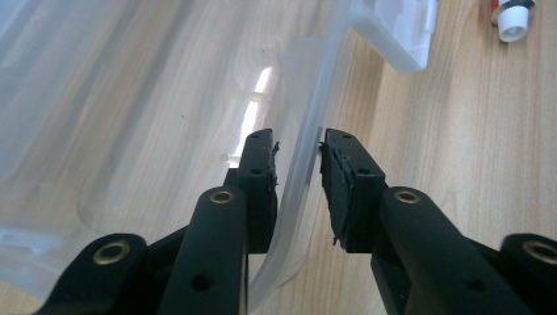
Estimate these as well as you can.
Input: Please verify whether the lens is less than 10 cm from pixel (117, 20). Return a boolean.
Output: False
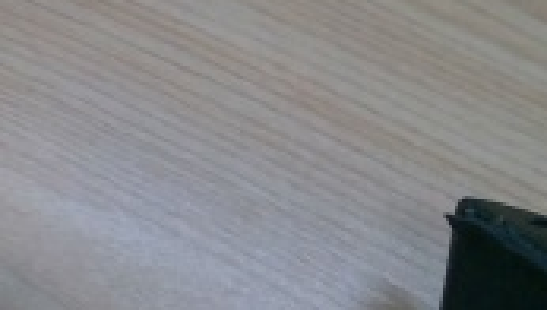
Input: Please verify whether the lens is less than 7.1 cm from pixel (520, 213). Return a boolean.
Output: False
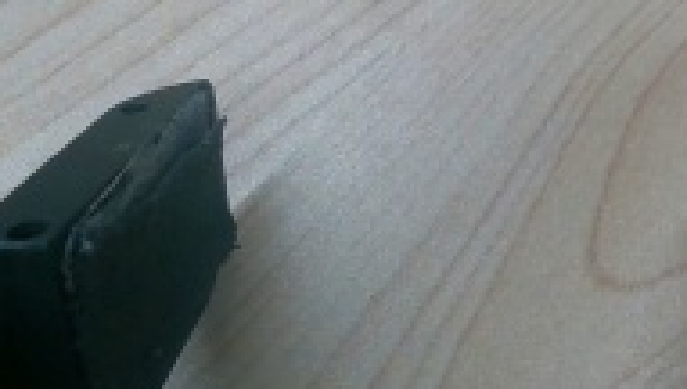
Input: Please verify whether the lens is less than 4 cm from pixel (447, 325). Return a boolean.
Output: False
